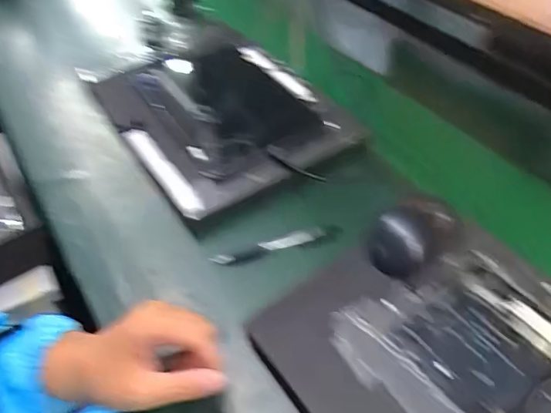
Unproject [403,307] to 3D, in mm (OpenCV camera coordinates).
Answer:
(116, 92, 426)

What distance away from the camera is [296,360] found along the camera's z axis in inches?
16.16

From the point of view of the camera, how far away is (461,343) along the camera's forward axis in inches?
15.78

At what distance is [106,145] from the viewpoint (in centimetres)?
61.2

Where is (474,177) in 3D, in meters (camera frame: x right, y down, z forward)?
(0.257, -0.037, 0.605)

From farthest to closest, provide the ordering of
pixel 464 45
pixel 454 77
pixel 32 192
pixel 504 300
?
pixel 454 77 → pixel 464 45 → pixel 32 192 → pixel 504 300

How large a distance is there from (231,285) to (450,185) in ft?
1.08

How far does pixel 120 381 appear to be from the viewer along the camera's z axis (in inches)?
13.26

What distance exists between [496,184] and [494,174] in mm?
15

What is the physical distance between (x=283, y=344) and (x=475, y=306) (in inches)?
6.94

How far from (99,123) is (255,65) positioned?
23.0 centimetres

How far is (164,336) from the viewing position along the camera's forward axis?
345 millimetres

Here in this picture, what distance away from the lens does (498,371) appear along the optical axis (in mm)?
385

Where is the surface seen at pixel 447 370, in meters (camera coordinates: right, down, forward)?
(0.143, 0.136, 0.388)

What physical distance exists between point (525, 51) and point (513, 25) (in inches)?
2.45

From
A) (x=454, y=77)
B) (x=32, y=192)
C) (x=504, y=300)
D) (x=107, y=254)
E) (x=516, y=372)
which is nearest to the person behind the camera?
(x=516, y=372)

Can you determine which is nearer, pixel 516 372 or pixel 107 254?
pixel 516 372

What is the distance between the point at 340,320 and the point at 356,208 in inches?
5.76

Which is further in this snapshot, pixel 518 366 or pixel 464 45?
pixel 464 45

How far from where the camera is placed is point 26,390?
1.151 feet

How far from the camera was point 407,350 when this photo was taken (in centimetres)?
40.1

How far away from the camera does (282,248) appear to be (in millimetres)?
507

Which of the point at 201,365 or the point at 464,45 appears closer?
the point at 201,365
